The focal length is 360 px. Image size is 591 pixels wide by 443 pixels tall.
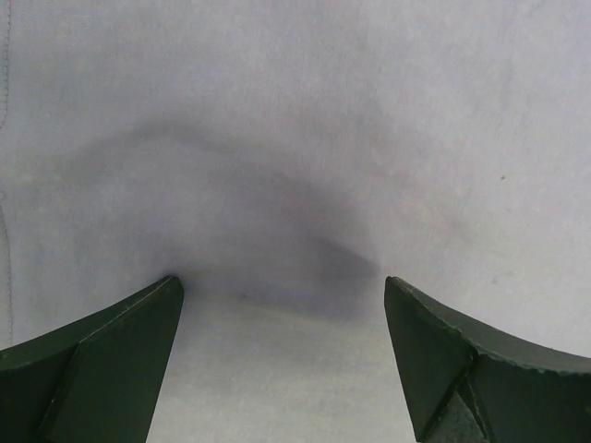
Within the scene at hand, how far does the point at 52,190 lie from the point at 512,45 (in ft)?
0.617

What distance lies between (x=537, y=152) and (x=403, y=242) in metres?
0.072

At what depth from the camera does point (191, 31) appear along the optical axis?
12.6 cm

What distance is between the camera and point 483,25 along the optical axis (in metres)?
0.139

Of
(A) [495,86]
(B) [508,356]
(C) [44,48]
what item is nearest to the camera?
(B) [508,356]

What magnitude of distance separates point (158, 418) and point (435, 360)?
0.447 ft

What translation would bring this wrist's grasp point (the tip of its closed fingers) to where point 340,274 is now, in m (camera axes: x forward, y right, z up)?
(0.011, 0.025, 0.002)

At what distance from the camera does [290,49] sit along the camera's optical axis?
13.2cm

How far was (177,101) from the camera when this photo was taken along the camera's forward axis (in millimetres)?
131

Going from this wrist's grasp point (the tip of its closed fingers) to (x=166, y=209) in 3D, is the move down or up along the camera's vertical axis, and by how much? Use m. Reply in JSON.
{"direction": "up", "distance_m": 0.030}

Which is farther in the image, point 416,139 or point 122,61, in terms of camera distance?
point 416,139

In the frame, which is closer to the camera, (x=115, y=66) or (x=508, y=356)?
(x=508, y=356)

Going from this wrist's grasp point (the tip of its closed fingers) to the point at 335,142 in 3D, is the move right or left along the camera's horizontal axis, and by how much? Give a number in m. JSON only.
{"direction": "right", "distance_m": 0.022}

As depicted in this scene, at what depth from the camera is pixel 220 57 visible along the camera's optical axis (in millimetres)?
129

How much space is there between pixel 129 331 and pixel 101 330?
0.013m

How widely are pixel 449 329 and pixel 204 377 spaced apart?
11.9cm

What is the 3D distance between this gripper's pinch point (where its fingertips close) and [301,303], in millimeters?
18

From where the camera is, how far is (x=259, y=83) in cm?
13.4

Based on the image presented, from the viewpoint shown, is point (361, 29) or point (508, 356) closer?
point (508, 356)

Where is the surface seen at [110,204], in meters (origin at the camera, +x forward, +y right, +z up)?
(0.138, -0.074, 0.008)

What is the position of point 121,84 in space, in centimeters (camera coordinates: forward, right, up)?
(12.7, -6.4, 5.0)

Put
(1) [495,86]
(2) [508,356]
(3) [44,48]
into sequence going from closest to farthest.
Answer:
(2) [508,356] → (3) [44,48] → (1) [495,86]

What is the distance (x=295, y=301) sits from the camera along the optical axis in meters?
0.160

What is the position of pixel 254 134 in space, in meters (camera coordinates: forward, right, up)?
(0.138, -0.018, 0.035)

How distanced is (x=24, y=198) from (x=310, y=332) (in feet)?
0.417

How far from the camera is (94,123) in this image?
0.424 feet

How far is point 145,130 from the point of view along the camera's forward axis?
0.132 meters
